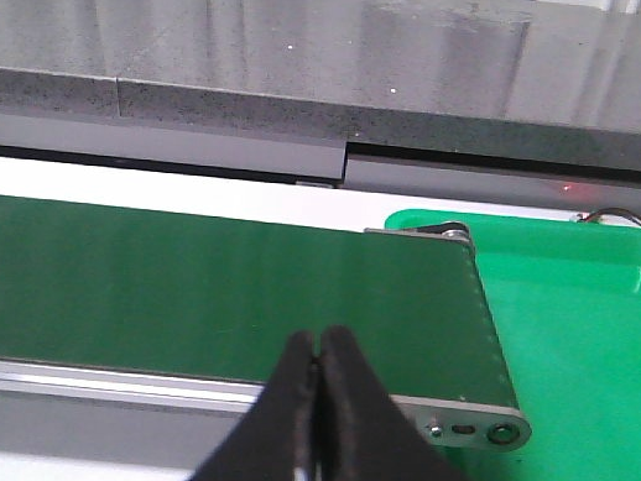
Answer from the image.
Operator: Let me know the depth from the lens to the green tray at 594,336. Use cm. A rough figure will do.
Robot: Roughly 47 cm
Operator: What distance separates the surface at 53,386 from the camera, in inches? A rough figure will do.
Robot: Roughly 12 in
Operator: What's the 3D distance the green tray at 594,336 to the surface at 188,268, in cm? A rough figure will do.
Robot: Roughly 31 cm
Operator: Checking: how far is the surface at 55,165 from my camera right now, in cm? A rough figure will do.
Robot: Roughly 62 cm
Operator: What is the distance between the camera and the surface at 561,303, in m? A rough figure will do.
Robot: Roughly 0.50 m
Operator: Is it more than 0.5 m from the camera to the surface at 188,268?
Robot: No
